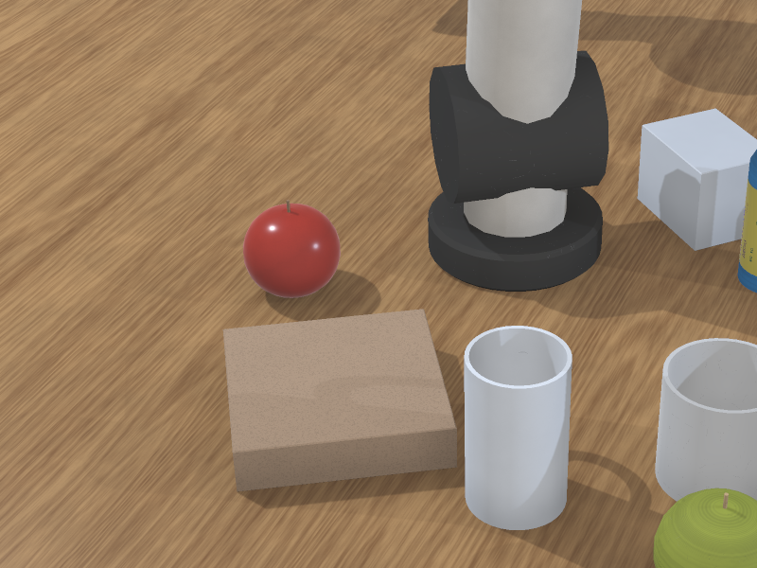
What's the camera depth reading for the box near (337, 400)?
~1.072m.
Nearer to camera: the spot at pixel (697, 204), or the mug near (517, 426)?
The mug near (517, 426).
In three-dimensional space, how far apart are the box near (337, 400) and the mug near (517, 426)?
~0.160m.
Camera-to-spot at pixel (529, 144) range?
~1.187m.
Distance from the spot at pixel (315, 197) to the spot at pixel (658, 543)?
~0.558m.
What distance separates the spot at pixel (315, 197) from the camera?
~1.381m.
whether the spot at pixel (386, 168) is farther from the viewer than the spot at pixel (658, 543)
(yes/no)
Yes.
